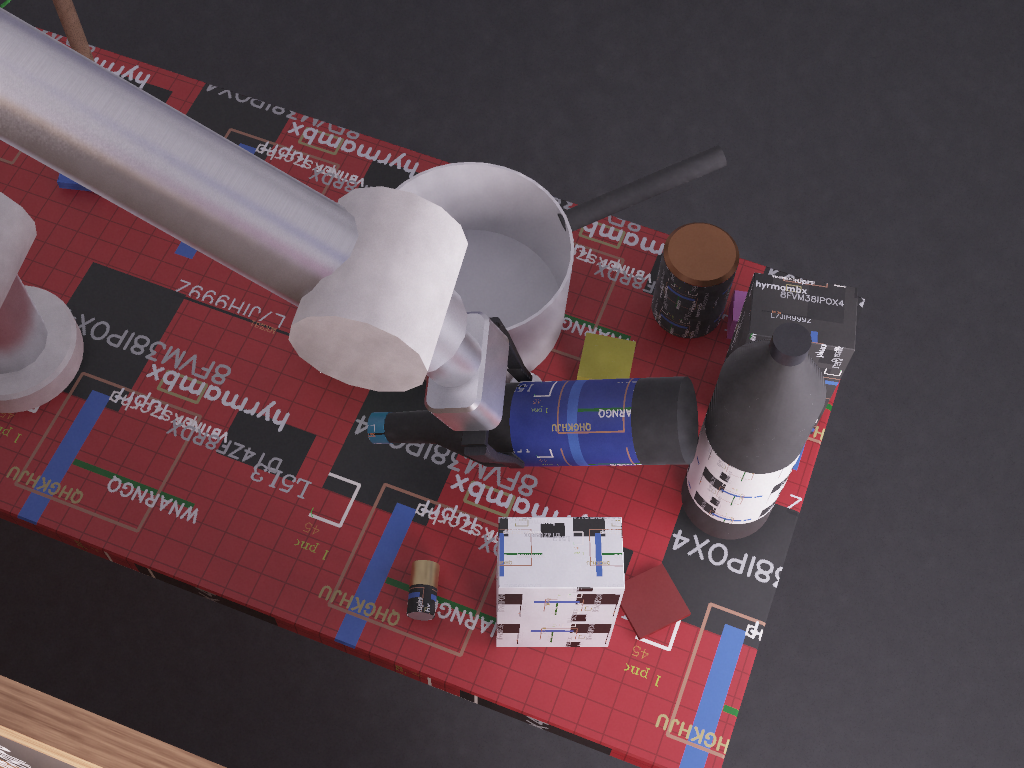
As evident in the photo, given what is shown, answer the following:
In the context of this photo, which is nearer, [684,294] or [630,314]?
[684,294]

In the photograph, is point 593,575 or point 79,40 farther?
point 79,40

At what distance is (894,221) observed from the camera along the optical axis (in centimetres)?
220.2

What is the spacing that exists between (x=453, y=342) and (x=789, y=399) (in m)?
0.276

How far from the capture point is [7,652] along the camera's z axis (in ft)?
6.044

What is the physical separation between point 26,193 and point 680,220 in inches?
42.54

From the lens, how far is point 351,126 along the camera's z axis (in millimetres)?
2266

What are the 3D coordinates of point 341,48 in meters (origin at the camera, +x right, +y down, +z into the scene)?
(-0.294, -0.578, 2.343)

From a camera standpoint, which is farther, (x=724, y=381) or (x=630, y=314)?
(x=630, y=314)

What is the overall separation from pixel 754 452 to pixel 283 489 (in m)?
0.463

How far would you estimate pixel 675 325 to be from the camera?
4.521ft

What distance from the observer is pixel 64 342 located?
4.399 feet

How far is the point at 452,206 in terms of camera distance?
1.411 m

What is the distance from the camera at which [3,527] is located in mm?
1925

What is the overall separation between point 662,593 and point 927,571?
2.631 ft

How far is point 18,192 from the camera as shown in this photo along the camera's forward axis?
1464 millimetres

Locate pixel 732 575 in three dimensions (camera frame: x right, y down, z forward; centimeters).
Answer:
(20.8, 18.0, 128.1)

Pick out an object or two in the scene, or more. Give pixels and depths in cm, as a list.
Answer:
- battery [423,590]: 124.1 cm
